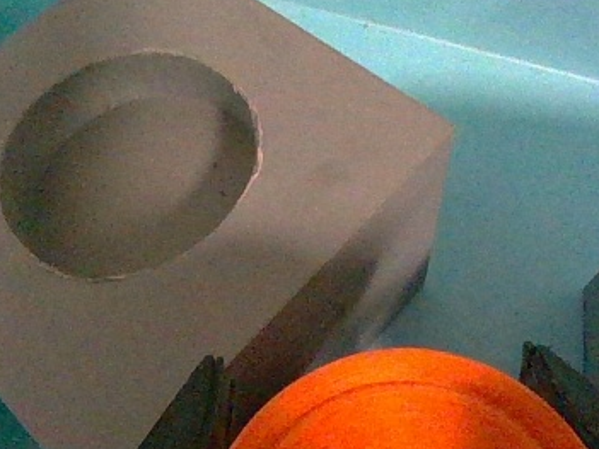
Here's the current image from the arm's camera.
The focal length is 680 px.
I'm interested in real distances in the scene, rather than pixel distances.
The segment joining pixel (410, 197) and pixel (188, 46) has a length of 5.5cm.
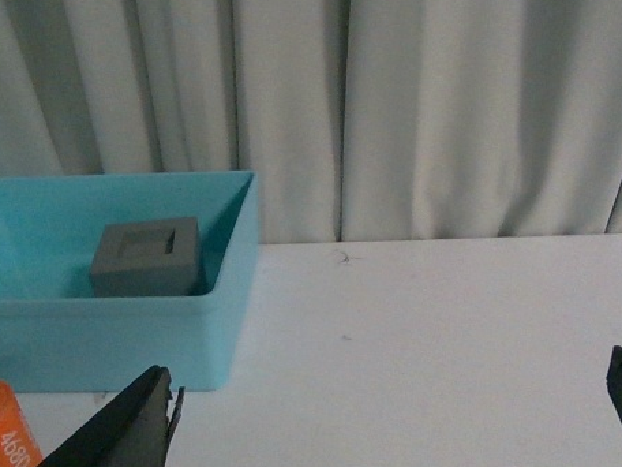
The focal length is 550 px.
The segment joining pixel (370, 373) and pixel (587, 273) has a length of 29.3cm.
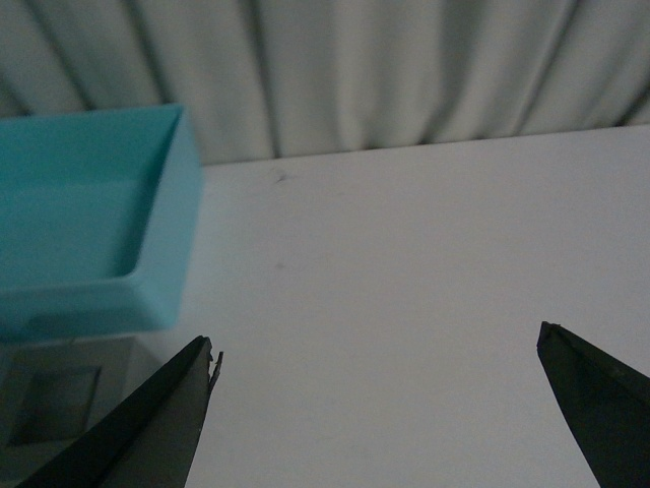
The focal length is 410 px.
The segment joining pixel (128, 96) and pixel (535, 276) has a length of 48.4cm.
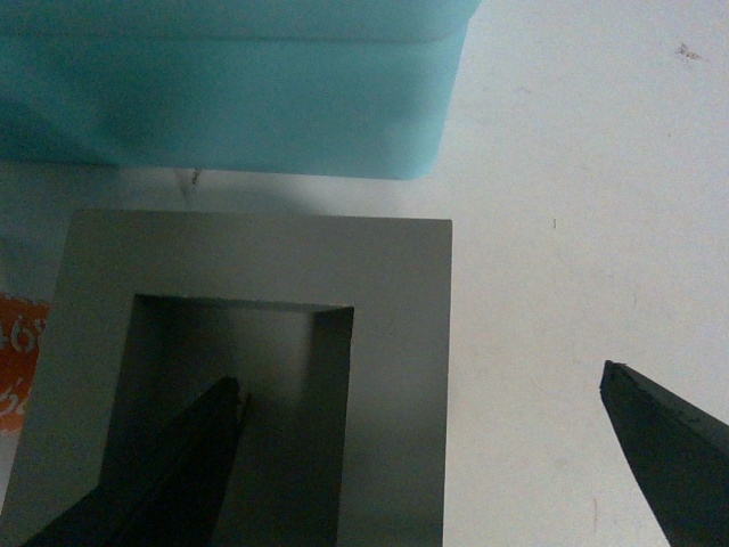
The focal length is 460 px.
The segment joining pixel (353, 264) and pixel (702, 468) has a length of 7.3cm.
